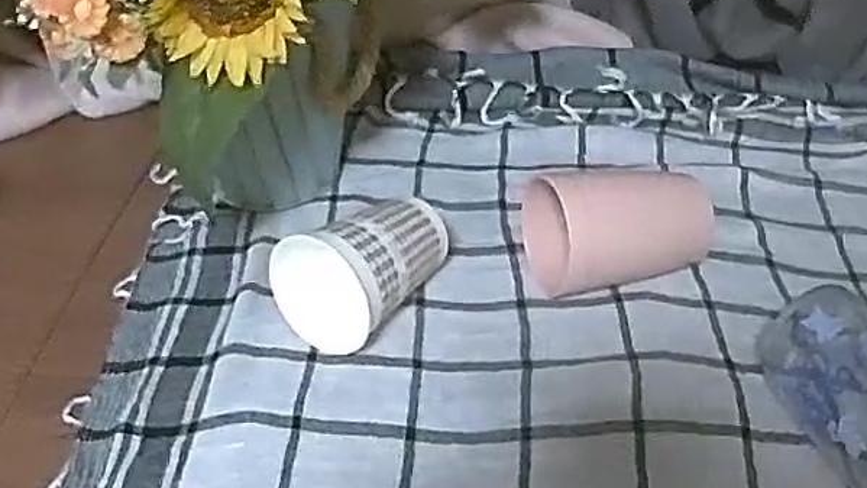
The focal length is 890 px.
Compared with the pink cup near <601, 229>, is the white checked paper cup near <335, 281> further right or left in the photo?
Left.
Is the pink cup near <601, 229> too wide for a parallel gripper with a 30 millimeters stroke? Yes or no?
Yes.
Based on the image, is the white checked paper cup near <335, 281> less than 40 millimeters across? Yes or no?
No.
